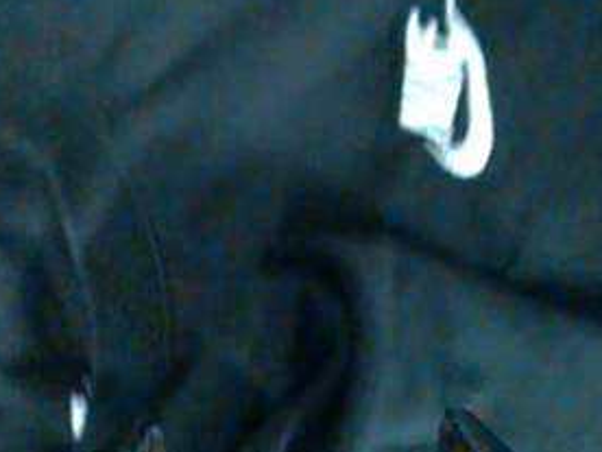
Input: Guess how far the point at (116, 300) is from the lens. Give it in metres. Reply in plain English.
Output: The camera is separated from the point at (116, 300) by 0.168 m.
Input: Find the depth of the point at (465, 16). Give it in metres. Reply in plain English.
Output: Measured from the camera, the point at (465, 16) is 0.180 m away.
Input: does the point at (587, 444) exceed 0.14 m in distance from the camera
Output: Yep.
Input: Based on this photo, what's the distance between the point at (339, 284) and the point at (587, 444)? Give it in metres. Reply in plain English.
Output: The segment joining the point at (339, 284) and the point at (587, 444) has a length of 0.075 m.
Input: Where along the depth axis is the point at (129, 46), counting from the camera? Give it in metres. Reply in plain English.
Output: The depth of the point at (129, 46) is 0.169 m.
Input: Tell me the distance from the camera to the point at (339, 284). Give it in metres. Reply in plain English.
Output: The depth of the point at (339, 284) is 0.166 m.
